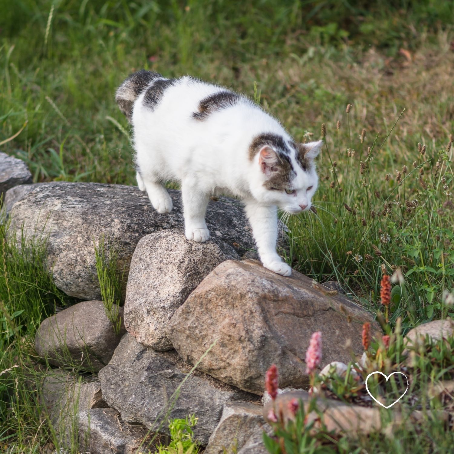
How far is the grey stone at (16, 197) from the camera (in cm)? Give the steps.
Edge pixels: (6, 214), (37, 183)
Real size ≈ 31.6 cm
Size in pixels = sqrt((37 - 6)^2 + (214 - 183)^2) = 44 px
Focal length ≈ 1100 px
Depth = focal length * real size / size in pixels = 1100 * 31.6 / 44 = 790.0 cm
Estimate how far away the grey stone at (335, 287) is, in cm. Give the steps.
Edge pixels: (322, 283), (345, 293)
Real size ≈ 14.2 cm
Size in pixels = sqrt((345 - 322)^2 + (293 - 283)^2) = 25 px
Depth = focal length * real size / size in pixels = 1100 * 14.2 / 25 = 624.8 cm
